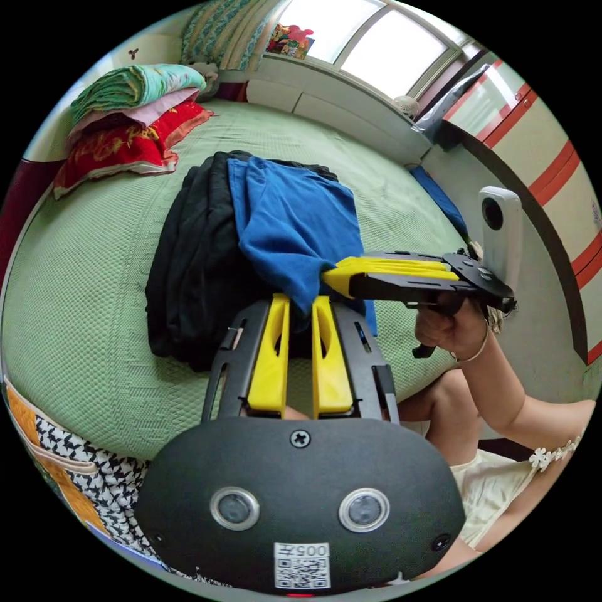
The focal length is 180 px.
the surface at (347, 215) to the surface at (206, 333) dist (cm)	33.1
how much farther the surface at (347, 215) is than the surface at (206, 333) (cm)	15.4
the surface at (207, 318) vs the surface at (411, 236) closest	surface at (207, 318)
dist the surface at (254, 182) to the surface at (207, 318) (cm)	22.6
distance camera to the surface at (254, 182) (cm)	24.3
